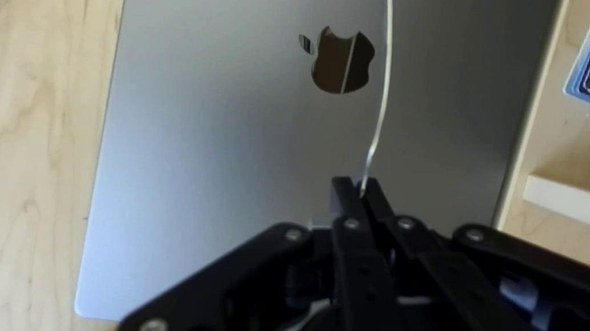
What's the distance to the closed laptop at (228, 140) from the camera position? 244 millimetres
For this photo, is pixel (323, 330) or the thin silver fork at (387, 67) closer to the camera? pixel (323, 330)
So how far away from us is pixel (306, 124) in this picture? 251 millimetres
